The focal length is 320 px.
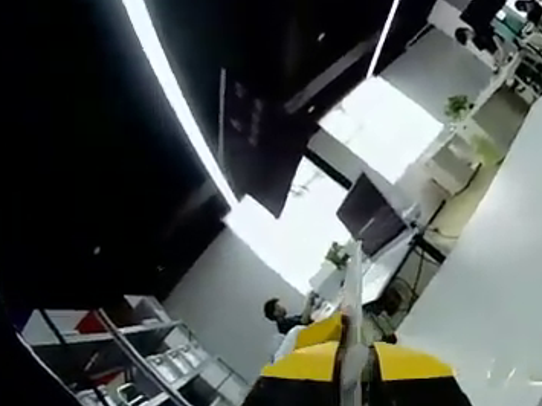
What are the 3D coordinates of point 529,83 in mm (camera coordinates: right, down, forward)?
(3126, -1558, 2879)

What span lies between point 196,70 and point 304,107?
94.88 inches

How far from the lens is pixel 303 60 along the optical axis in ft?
13.132

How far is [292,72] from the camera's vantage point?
13.320 ft

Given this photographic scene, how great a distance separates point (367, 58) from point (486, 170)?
9.272ft

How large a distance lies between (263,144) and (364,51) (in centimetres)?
461.5

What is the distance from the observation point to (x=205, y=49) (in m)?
2.819

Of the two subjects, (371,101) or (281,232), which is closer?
(281,232)

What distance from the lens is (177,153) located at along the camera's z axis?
3.584m

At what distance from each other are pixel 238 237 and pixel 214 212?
0.531 m

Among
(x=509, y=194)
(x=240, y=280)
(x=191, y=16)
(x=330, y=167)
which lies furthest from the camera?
(x=240, y=280)

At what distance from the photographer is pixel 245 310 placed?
466.1cm

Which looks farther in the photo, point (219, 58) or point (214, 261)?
point (214, 261)

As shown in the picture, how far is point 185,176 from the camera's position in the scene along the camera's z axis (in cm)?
395.1

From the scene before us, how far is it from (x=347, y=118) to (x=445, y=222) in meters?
2.493

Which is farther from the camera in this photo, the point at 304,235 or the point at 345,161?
the point at 345,161

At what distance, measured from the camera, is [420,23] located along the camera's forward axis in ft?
16.927

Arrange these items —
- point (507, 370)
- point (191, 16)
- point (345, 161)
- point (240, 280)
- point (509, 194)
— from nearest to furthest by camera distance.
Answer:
point (507, 370), point (509, 194), point (191, 16), point (240, 280), point (345, 161)

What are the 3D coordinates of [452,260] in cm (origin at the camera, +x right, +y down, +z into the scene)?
(48.0, 15.8, 75.9)

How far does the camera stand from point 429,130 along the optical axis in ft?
16.366

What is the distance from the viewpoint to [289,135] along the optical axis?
0.940m

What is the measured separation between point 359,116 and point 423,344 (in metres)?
5.282

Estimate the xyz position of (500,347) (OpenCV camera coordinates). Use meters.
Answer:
(0.300, 0.204, 0.327)
